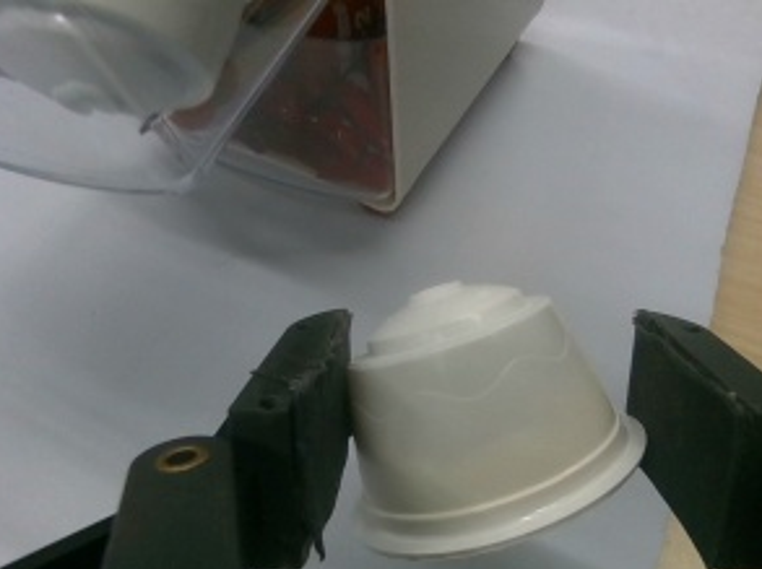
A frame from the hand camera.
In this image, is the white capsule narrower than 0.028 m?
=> No.
